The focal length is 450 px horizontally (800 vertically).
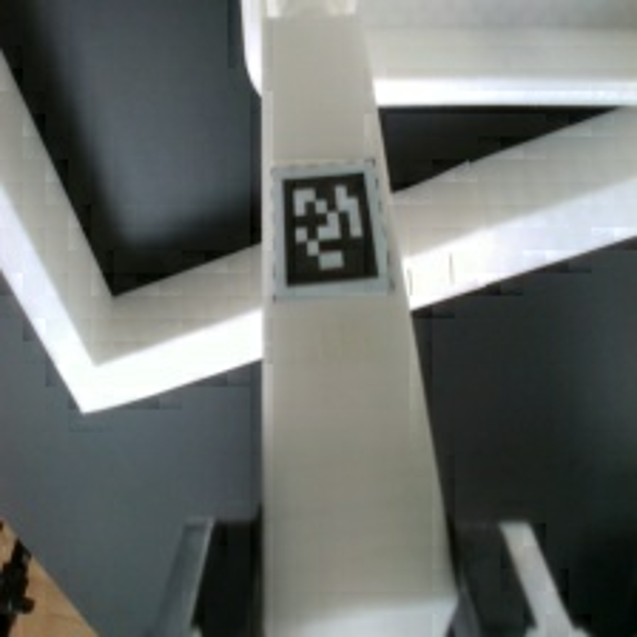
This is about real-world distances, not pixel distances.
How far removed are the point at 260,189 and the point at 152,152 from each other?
5.5 centimetres

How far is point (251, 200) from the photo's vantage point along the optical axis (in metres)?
0.241

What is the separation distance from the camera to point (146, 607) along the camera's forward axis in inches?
16.71

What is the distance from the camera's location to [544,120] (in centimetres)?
22.3

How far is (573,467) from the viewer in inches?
13.32

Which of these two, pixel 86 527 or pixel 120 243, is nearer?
pixel 120 243

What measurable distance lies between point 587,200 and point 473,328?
0.086 metres

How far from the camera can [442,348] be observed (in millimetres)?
286

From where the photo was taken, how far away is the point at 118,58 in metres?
0.208

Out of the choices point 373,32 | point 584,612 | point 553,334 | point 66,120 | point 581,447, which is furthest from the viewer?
point 584,612

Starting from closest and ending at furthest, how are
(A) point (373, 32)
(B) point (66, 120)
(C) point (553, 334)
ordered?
(A) point (373, 32) < (B) point (66, 120) < (C) point (553, 334)

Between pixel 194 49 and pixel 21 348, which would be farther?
pixel 21 348

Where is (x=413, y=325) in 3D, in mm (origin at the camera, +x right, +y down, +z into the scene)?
(56, 4, 278)

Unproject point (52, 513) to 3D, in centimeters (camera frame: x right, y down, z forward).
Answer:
(-21.5, 9.0, 35.9)

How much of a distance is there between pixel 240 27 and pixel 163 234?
0.278 ft

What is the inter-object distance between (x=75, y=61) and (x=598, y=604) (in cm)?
48.9

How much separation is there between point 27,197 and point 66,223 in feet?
0.082

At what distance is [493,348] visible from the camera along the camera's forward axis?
286 millimetres

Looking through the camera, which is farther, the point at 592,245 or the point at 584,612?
the point at 584,612

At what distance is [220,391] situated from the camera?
30.2 cm

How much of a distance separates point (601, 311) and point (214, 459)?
263 mm

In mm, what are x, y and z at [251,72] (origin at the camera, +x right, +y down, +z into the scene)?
(-28, -53, 174)

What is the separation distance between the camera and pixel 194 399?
0.305m
